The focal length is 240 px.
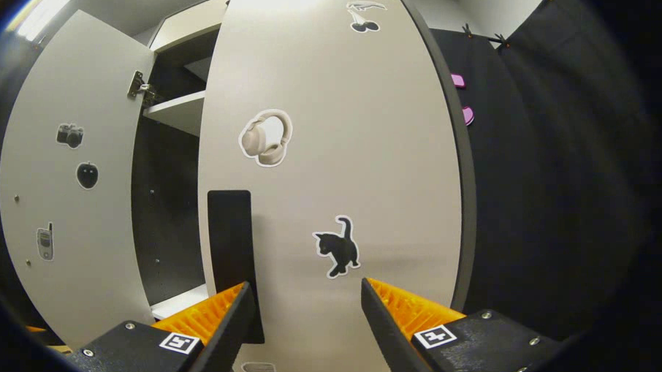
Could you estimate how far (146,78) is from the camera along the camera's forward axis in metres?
0.307

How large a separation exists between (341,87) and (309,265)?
21.9 cm

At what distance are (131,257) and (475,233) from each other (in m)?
0.526

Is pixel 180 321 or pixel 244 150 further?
pixel 244 150

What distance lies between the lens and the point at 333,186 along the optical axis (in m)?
0.231

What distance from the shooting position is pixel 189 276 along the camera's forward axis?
46.7 cm

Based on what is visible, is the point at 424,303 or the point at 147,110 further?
the point at 147,110

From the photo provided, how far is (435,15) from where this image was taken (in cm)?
114.9

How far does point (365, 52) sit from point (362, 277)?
0.950 feet

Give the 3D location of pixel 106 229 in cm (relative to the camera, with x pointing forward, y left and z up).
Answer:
(24.1, 35.8, -9.0)

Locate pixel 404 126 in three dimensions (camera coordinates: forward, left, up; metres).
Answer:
(0.230, -0.079, 0.069)

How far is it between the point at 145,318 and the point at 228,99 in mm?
487

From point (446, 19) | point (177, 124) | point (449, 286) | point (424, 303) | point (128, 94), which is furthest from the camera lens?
point (446, 19)

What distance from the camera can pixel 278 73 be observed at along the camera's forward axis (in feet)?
0.805

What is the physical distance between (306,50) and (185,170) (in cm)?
42.5

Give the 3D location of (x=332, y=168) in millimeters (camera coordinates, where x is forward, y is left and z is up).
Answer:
(233, -2, 20)

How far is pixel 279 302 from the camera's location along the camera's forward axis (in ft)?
0.739

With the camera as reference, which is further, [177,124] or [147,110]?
[177,124]

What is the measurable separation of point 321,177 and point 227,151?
0.111 meters

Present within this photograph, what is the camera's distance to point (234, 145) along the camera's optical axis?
24.2 cm

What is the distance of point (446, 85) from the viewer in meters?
0.229

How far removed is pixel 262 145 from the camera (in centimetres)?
23.9

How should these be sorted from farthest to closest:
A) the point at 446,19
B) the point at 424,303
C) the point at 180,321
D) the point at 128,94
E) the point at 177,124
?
the point at 446,19 > the point at 177,124 > the point at 128,94 > the point at 424,303 > the point at 180,321
